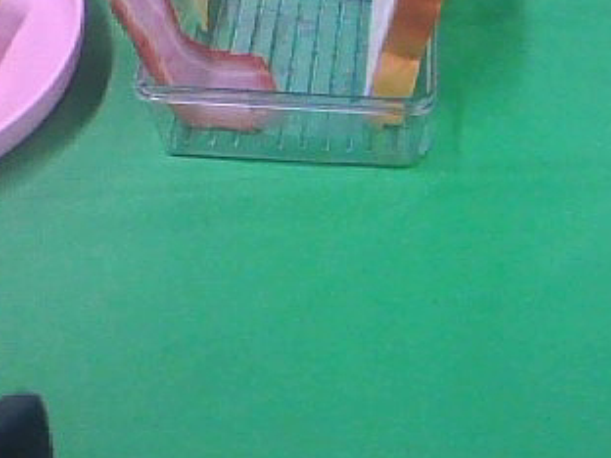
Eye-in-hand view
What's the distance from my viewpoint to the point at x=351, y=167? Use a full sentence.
The point at x=351, y=167 appears at a camera distance of 45.9 cm.
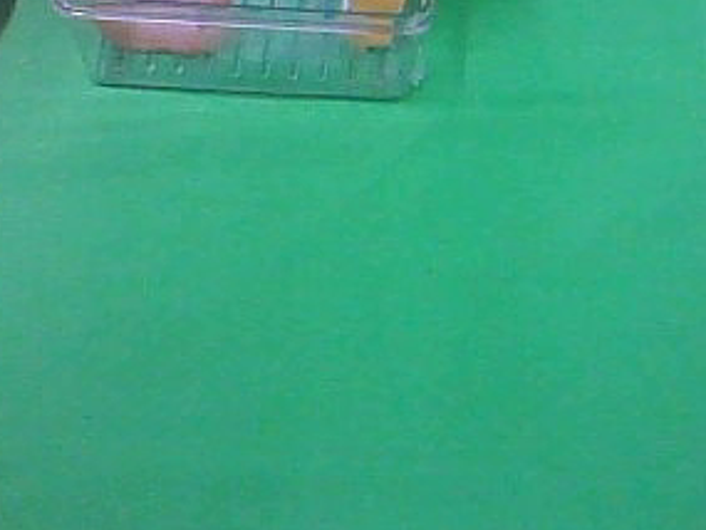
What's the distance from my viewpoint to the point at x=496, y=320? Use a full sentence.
The point at x=496, y=320 appears at a camera distance of 40.7 cm.
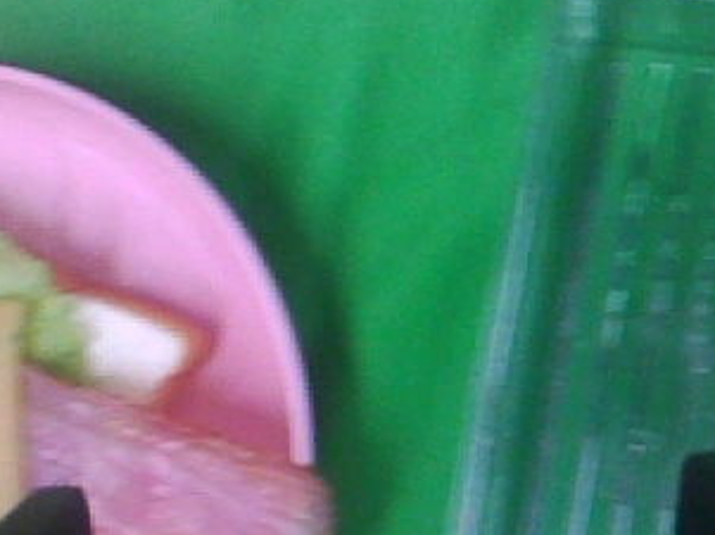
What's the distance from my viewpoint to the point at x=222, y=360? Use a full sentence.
The point at x=222, y=360 appears at a camera distance of 32.1 cm.
